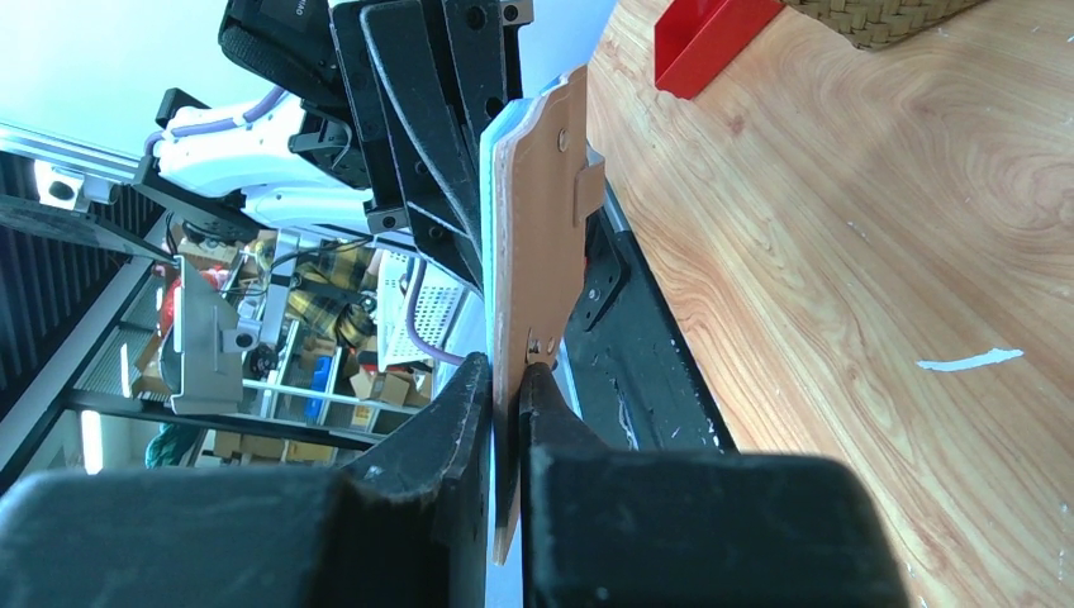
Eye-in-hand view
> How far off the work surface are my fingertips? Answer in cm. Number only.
16.2
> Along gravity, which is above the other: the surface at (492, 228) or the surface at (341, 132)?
surface at (341, 132)
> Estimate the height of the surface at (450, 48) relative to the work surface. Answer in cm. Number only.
19.4
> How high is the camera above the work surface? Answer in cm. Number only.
21.1
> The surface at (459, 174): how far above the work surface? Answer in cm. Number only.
18.0
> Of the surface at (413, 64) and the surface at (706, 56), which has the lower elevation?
surface at (706, 56)
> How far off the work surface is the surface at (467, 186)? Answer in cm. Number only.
17.6
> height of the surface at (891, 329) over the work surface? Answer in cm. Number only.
0.0
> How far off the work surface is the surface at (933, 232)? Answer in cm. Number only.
0.0
